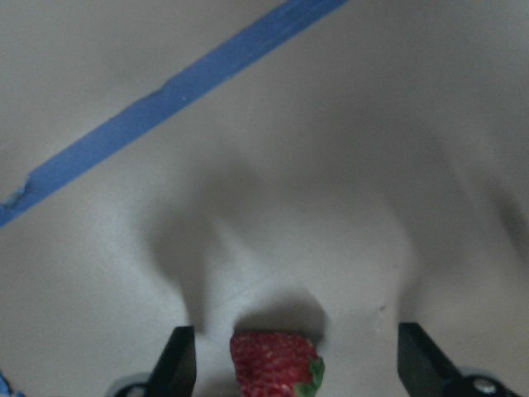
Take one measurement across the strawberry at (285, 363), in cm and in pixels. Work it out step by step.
Actual size ≈ 3.3 cm
Edge pixels: (234, 363), (323, 363)
Apparent size = 323 − 234 = 89 px
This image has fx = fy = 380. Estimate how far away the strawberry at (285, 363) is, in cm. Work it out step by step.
Distance from the camera = focal length × actual size / apparent size = 380 × 3.3 / 89 = 14.1 cm
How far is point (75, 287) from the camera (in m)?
0.146
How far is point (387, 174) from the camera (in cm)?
13.4
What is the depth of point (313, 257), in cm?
14.4
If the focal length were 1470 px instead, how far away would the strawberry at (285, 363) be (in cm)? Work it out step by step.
Distance from the camera = focal length × actual size / apparent size = 1470 × 3.3 / 89 = 54.5 cm
